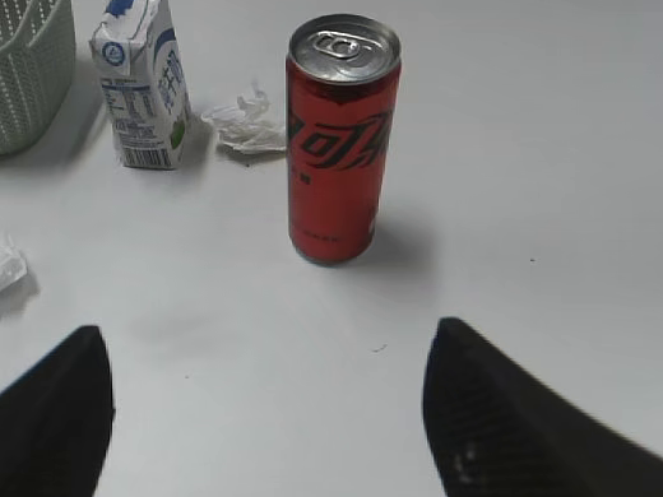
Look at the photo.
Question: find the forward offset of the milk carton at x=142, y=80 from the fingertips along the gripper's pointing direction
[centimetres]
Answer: About 30.0 cm.

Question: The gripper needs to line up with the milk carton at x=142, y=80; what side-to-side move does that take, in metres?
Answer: 0.075 m left.

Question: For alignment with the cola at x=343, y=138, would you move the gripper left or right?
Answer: Right.

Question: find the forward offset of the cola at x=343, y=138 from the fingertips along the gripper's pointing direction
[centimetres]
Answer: That'd be 20.5 cm.

